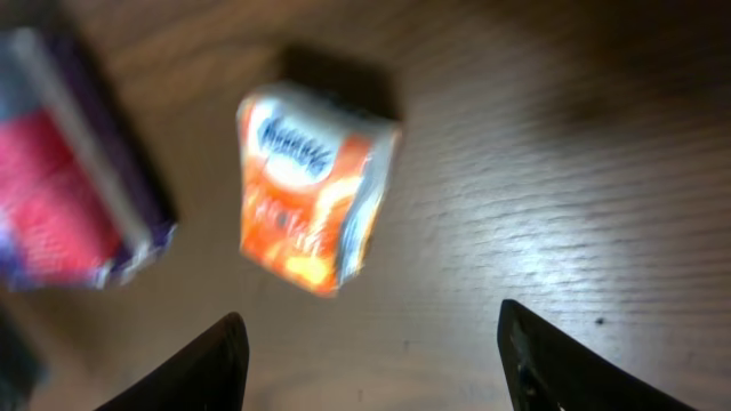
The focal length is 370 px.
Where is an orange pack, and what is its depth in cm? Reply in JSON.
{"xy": [315, 148], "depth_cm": 12.1}
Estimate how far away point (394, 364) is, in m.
0.202
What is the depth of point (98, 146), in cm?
19.0
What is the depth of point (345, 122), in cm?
12.5
